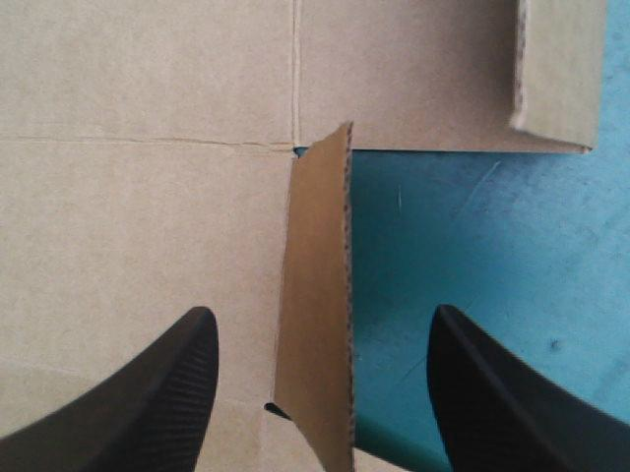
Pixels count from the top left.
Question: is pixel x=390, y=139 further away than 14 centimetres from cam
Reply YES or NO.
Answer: YES

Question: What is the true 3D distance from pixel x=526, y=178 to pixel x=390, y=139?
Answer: Straight line: 5.0 centimetres.

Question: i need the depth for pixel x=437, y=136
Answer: Looks like 18.0 centimetres.

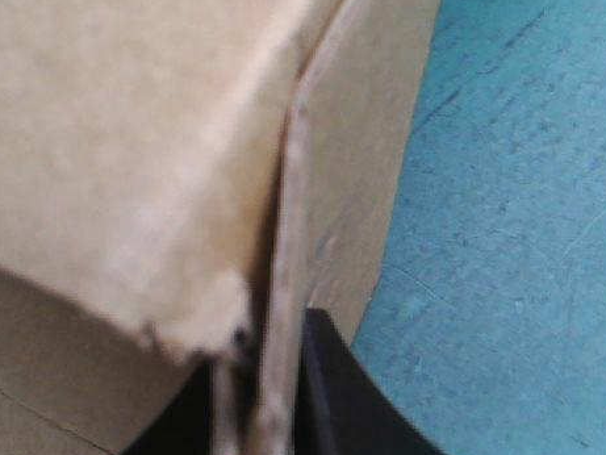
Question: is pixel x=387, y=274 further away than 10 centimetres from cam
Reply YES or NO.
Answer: YES

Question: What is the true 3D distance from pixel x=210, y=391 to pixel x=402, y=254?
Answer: Straight line: 16.7 centimetres.

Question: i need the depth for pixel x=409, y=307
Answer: Looks like 24.3 centimetres.

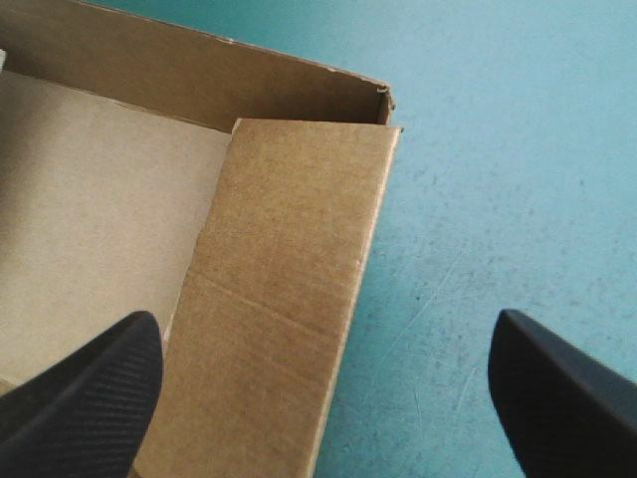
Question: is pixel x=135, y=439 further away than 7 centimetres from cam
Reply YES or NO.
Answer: YES

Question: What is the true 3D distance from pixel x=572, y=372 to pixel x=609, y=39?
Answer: Straight line: 28.8 centimetres.

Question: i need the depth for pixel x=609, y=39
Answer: Looks like 30.4 centimetres.

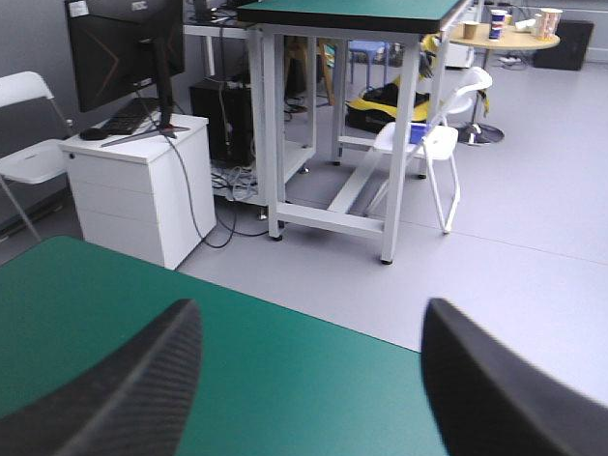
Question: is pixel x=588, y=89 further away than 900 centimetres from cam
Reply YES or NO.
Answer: NO

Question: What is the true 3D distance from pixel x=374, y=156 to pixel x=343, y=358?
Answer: Straight line: 199.0 centimetres.

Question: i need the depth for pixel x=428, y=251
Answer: Looks like 196.1 centimetres.

